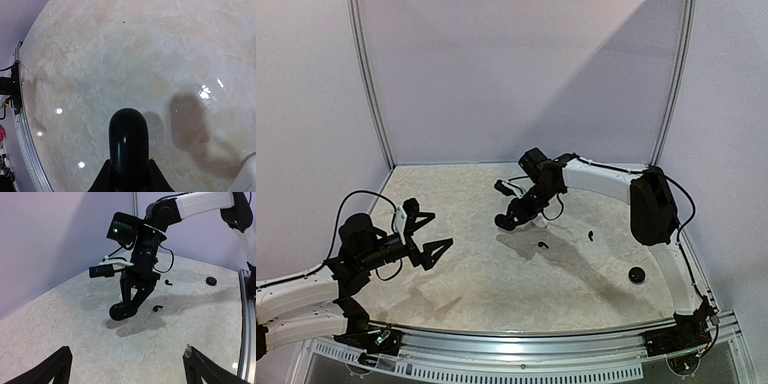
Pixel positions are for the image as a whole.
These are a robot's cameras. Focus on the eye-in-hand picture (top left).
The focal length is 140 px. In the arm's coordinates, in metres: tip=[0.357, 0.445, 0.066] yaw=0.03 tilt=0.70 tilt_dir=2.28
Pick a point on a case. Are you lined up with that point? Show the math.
Case: at (128, 140)
Going straight down, the gripper lands at: (155, 145)
Gap right in the image ≈ 0.012 m, after correcting for the viewing angle (in raw pixels, the point is left of the landing spot)
Gap up in the image ≈ 0.027 m
Image right, in the arm's axes = (cos(yaw), sin(yaw)) = (cos(0.03), sin(0.03)) = (1.000, 0.030)
Image up, in the arm's axes = (-sin(yaw), cos(yaw)) = (-0.030, 1.000)
Move = gap right × image right + gap up × image up = 0.012 × (1.000, 0.030) + 0.027 × (-0.030, 1.000) = (0.011, 0.027) m
New position = tip + move = (0.357, 0.445) + (0.011, 0.027) = (0.368, 0.472) m
Length of the move = √(0.011² + 0.027²) = 0.029 m
Lined up (within 0.02 m)? 0.029 ≥ 0.02, so no
